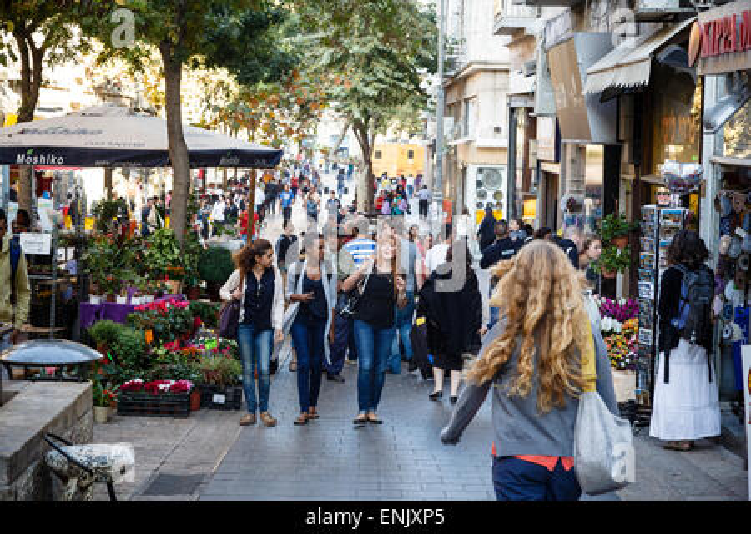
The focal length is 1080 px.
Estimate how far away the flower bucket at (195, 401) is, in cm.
1082.0
